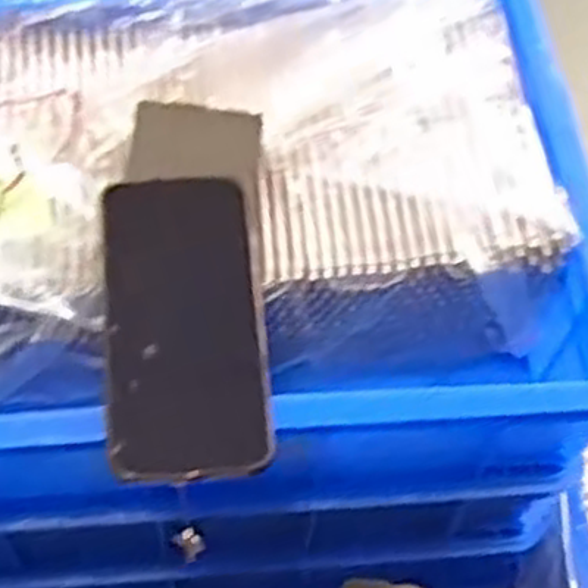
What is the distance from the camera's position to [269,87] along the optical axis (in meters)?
0.608

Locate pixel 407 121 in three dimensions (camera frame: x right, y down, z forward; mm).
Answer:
(65, -97, 605)

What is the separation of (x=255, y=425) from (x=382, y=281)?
0.128 meters

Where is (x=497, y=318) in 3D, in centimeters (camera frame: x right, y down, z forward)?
(11.4, 1.4, 58.3)

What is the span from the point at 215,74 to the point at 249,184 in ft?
0.245

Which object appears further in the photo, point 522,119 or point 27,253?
point 522,119

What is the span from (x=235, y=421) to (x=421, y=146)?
0.690 ft

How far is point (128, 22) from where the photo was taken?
0.616 metres

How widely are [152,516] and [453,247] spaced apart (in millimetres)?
221

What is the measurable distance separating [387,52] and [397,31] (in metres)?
0.013

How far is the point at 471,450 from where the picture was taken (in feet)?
1.904

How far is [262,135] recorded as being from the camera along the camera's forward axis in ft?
1.966

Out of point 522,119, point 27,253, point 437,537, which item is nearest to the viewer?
point 27,253

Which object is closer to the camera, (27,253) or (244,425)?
(244,425)

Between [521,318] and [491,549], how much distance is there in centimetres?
18.1

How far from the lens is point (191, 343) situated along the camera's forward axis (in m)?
0.495

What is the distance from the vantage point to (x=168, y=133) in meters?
0.572

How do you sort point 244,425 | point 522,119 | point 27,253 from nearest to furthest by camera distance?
1. point 244,425
2. point 27,253
3. point 522,119

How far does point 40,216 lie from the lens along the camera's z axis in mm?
556

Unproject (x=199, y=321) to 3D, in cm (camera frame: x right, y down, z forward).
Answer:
(-4.6, 1.3, 50.0)

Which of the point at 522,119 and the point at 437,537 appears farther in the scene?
the point at 437,537

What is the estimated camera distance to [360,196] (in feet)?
1.927

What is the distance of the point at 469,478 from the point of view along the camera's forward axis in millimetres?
582
